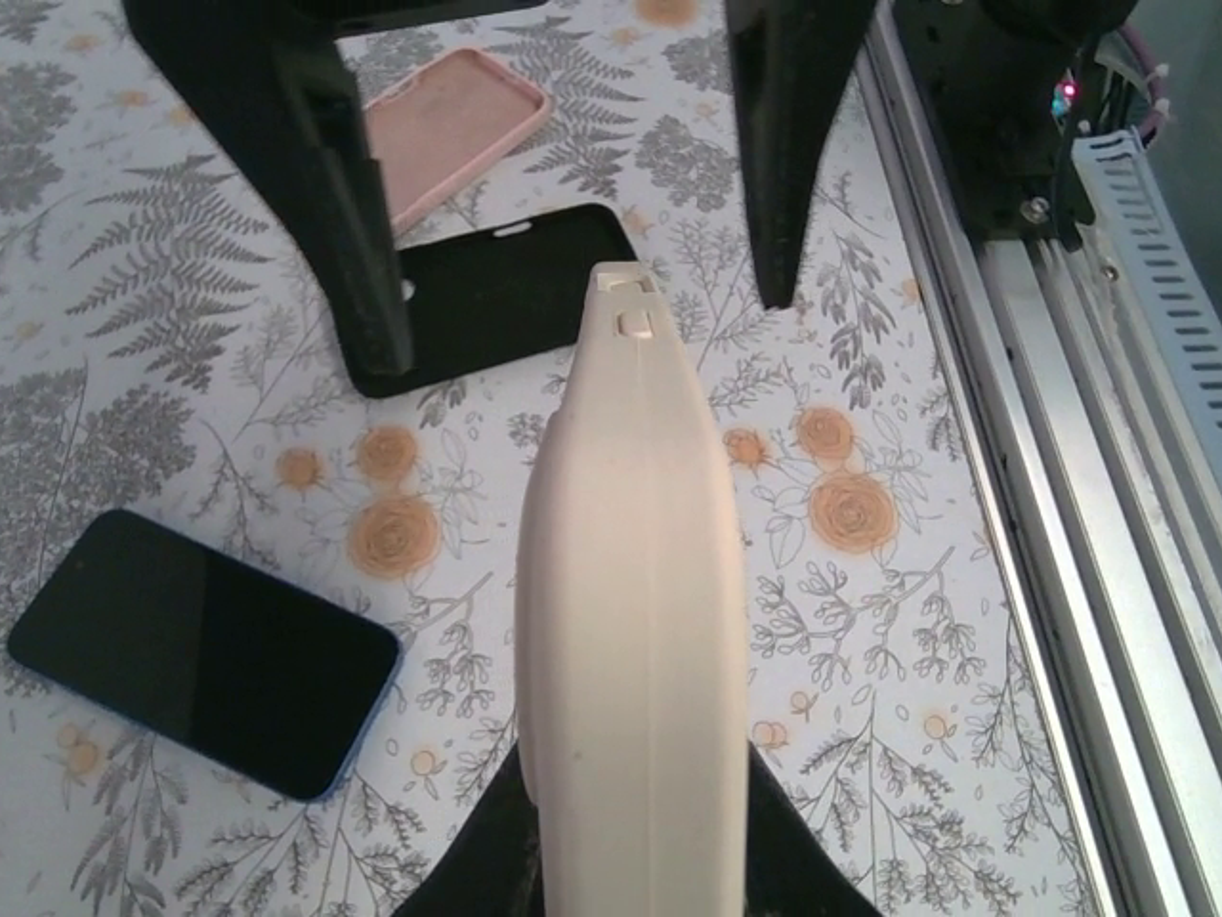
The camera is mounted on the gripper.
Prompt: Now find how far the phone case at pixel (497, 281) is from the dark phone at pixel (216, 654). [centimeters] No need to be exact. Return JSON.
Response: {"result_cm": 21}

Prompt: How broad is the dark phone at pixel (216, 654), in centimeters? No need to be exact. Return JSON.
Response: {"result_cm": 7}

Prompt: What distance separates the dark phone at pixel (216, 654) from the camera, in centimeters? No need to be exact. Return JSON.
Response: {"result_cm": 33}

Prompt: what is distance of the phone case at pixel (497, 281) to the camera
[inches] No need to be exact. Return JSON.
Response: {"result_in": 16}

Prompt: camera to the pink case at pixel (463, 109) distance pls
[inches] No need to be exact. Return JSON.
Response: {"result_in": 19}

